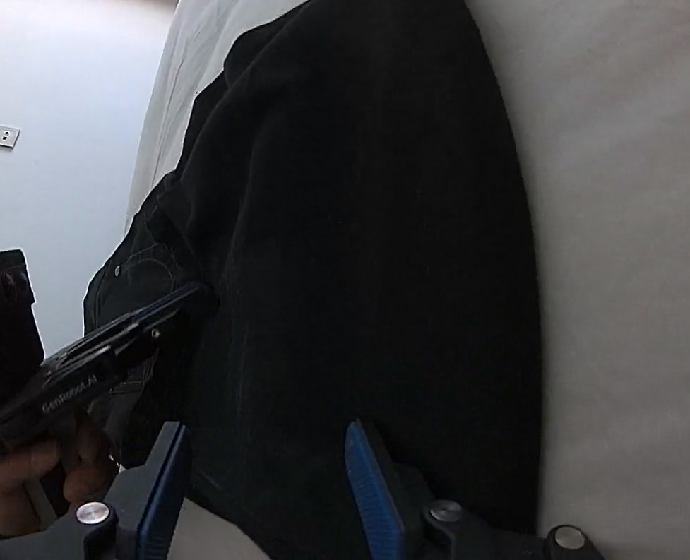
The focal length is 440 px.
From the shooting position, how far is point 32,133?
1.19 m

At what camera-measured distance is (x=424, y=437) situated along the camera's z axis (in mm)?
106

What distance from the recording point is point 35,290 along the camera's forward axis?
105.0cm

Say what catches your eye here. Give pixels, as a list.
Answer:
- pants (371, 217)

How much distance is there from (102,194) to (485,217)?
1.50 m

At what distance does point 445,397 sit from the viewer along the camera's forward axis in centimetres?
10.5

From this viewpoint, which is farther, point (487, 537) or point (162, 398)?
point (162, 398)

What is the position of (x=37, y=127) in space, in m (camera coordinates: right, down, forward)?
(-1.061, -0.583, 1.215)

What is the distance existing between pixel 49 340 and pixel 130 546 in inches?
49.69

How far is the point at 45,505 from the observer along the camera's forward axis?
0.18 meters

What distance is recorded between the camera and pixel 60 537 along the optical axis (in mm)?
54

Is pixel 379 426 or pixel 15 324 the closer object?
pixel 379 426

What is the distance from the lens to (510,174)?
0.10 m

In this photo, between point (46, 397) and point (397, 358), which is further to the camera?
point (46, 397)

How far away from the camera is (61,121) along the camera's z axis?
4.216 ft

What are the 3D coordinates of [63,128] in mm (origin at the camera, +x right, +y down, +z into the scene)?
(-988, -583, 1282)

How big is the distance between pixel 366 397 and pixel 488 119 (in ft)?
0.28

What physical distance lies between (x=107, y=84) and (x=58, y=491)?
5.882 ft
